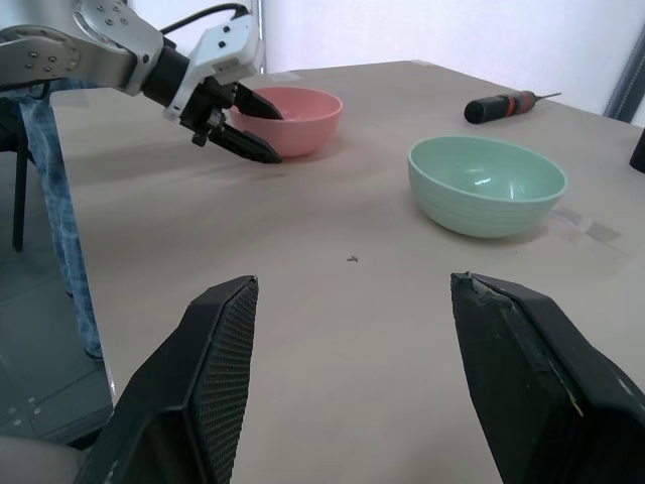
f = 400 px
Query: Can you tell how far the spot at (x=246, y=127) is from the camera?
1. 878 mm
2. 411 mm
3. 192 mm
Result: 2.
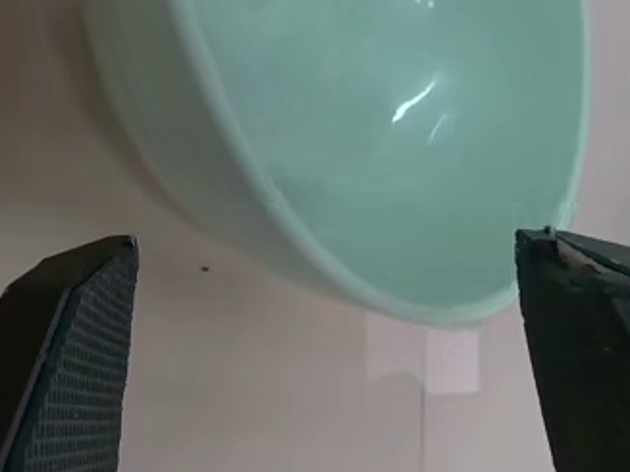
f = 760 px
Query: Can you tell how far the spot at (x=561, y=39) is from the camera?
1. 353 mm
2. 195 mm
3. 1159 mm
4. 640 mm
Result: 2.
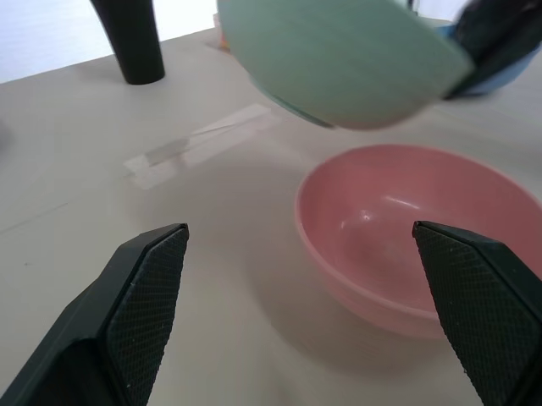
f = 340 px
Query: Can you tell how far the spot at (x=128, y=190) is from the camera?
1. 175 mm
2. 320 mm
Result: 2.
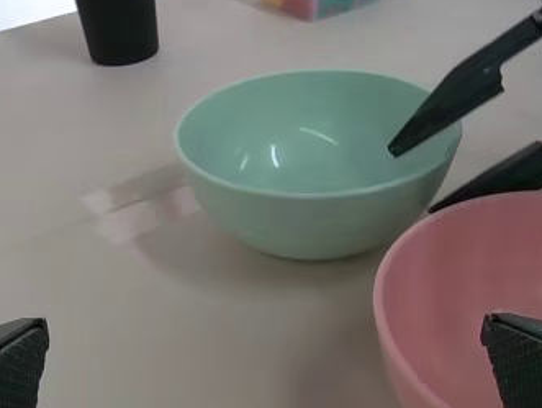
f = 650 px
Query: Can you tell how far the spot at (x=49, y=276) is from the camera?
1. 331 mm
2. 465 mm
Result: 1.
